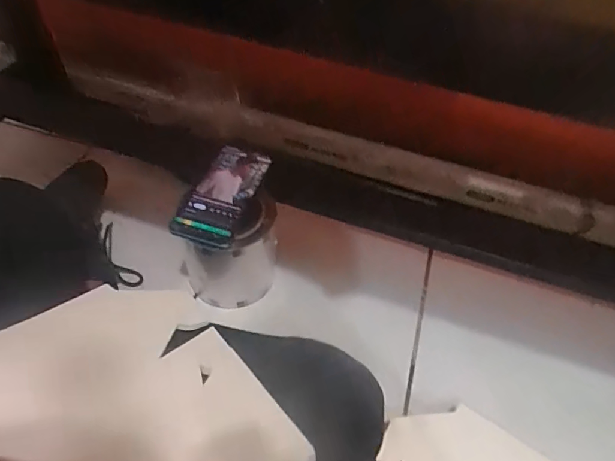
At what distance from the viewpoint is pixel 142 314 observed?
424 mm

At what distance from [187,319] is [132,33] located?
29.0cm

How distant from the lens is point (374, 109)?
696mm

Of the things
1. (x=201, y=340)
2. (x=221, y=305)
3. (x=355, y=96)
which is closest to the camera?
(x=201, y=340)

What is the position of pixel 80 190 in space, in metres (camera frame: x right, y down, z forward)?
(-0.324, -0.057, 0.632)

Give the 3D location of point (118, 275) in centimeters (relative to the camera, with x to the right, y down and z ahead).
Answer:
(-25.5, 6.0, 59.8)

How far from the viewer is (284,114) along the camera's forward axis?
2.347 feet

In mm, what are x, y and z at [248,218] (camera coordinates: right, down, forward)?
(-70, -15, 528)

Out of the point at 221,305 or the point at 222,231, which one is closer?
the point at 222,231

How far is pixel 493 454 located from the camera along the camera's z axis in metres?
0.47

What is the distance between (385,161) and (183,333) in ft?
1.60

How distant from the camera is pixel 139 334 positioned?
1.327ft

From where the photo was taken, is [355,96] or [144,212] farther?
[144,212]

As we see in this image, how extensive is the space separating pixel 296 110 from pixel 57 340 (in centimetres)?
47.4

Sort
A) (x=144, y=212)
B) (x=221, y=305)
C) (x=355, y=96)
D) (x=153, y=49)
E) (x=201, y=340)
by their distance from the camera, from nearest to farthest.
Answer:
1. (x=201, y=340)
2. (x=153, y=49)
3. (x=221, y=305)
4. (x=355, y=96)
5. (x=144, y=212)

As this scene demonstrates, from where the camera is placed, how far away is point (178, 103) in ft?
2.03

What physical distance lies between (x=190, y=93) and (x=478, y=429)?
1.797ft

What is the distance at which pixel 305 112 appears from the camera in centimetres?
71.8

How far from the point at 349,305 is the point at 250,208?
0.664ft

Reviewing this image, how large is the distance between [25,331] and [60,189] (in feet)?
0.88

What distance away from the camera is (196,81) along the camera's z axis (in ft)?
1.89

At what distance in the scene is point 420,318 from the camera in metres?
0.61

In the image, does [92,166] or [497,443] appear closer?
[497,443]
